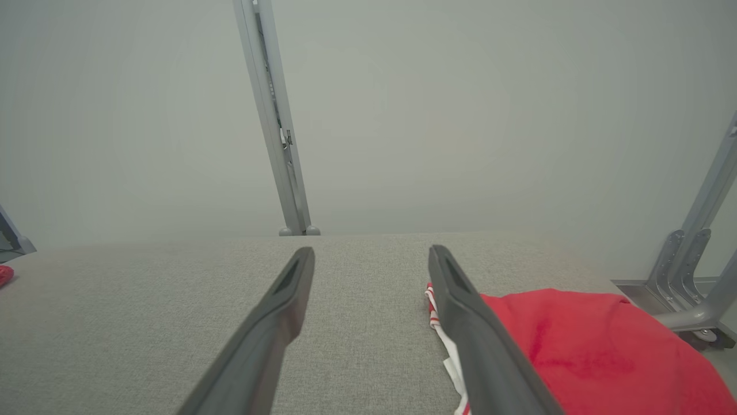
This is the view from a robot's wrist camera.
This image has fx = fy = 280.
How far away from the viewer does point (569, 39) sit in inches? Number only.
20.9
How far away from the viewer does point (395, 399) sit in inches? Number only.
9.0
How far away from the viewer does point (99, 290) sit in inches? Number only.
14.8
